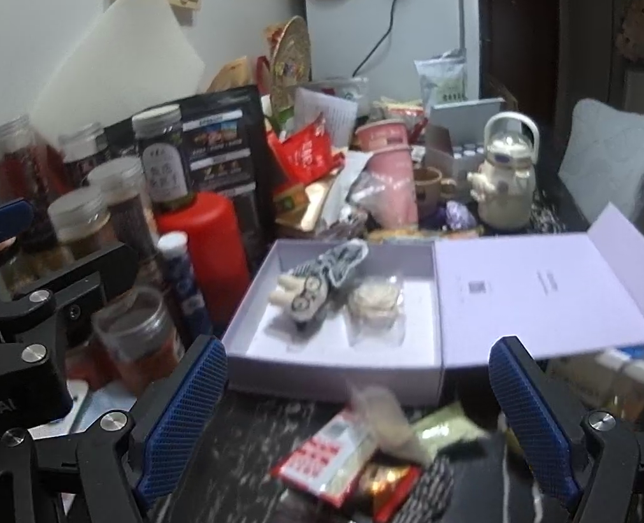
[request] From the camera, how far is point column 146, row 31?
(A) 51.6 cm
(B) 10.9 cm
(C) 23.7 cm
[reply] (A)
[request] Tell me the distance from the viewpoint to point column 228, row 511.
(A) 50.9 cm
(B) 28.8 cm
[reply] (B)
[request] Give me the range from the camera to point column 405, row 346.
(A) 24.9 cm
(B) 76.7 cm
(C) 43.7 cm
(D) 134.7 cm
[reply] (C)
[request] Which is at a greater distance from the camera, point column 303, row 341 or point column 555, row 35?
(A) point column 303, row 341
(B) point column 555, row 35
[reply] (B)
